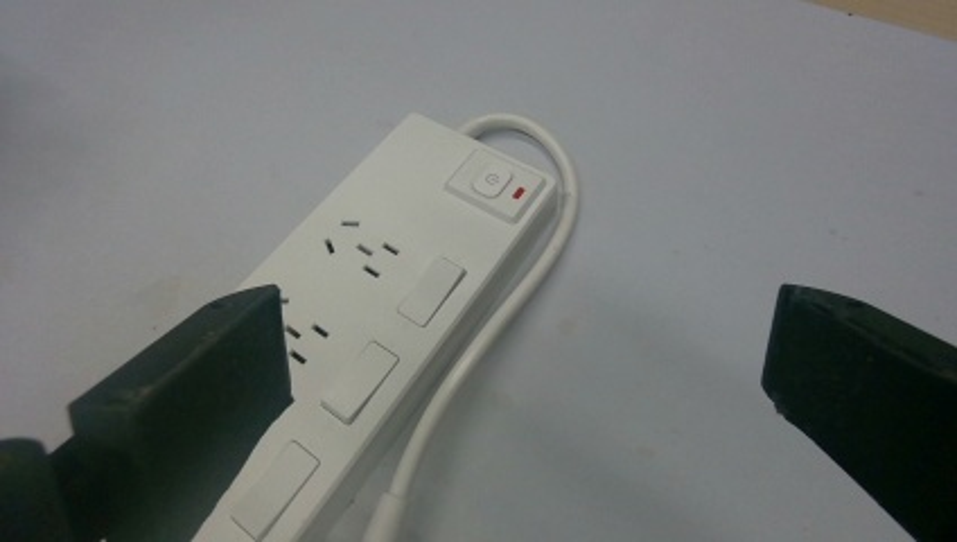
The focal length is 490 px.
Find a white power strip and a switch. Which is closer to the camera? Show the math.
White power strip: pixel (393, 269), depth ≈ 20.4 cm
Switch: pixel (364, 373), depth ≈ 18.2 cm
Depths: 18.2 < 20.4
Answer: switch
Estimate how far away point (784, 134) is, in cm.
25.6
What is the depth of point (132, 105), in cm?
29.9
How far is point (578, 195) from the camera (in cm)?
24.1
